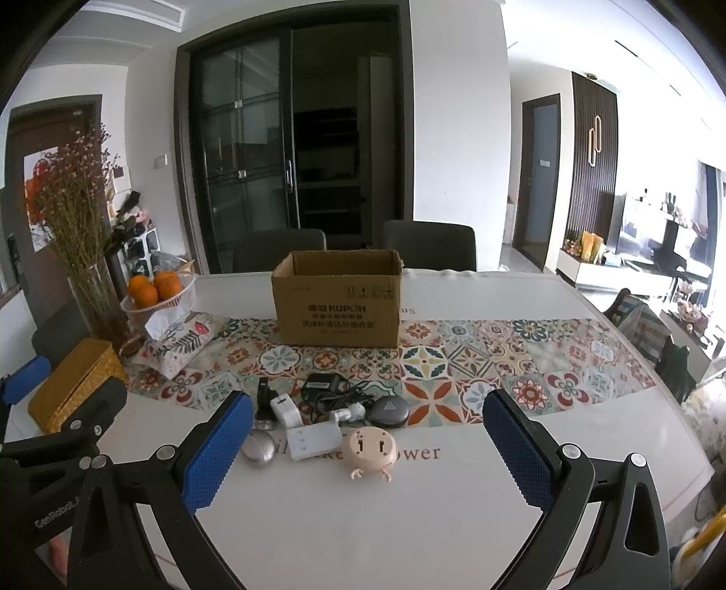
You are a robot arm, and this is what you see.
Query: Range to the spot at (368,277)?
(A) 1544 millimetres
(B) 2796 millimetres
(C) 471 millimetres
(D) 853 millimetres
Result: (C) 471 millimetres
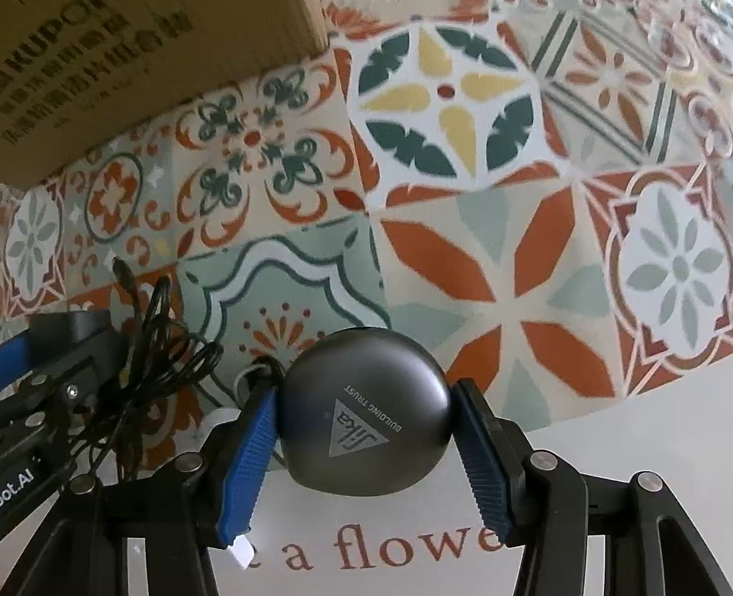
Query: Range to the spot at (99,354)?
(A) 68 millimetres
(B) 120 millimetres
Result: (B) 120 millimetres
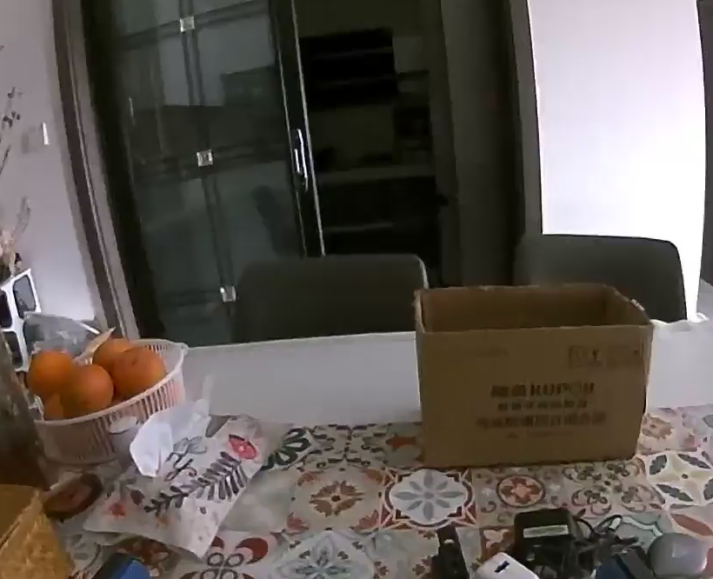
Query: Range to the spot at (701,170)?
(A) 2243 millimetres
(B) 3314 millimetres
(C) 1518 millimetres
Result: (C) 1518 millimetres
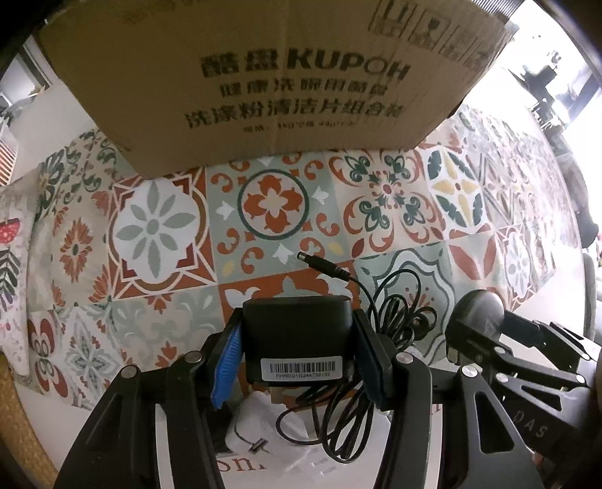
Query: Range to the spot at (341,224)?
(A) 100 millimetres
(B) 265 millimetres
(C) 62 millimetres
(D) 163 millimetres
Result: (D) 163 millimetres
